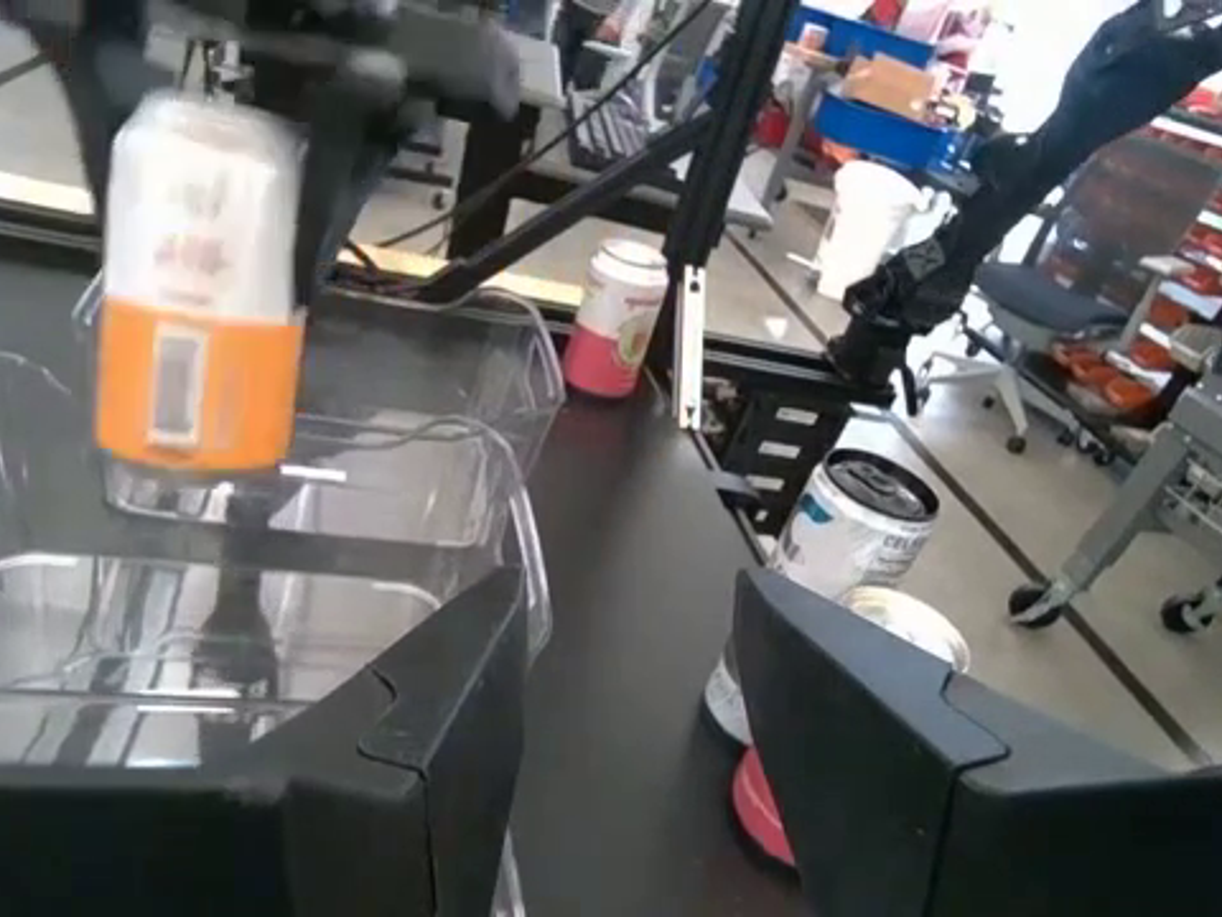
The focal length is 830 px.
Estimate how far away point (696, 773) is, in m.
0.435
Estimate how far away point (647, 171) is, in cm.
70.3
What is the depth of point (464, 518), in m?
0.506
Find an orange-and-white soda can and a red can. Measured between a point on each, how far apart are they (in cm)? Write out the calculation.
Orange-and-white soda can: at (199, 340), depth ≈ 27.6 cm
Red can: at (625, 294), depth ≈ 70.9 cm
Offset across the image ≈ 20.2 cm
Depth offset = 70.9 - 27.6 = 43.3 cm
Total distance = √(offset across the image² + depth offset²) = √(20.2² + 43.3²) = 47.8 cm
